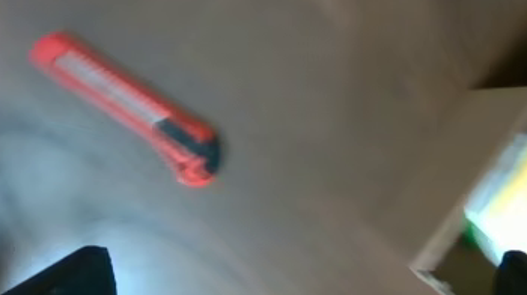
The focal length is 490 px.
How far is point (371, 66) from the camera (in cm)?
37.0
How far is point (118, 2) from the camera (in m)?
0.342
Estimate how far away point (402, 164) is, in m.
0.374
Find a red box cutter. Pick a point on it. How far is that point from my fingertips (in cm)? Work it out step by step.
Where the fingertips would meet: at (295, 278), depth ≈ 9.5 cm
Red box cutter: at (181, 136), depth ≈ 34.5 cm
Forward = object depth - fingertip depth = 34.5 - 9.5 = 25.0 cm
Right of the fingertips ≈ -8.3 cm
Down from the fingertips ≈ -1.2 cm
Distance = √(forward² + right² + down²) = √(25.0² + (-8.3)² + (-1.2)²) = 26.4 cm
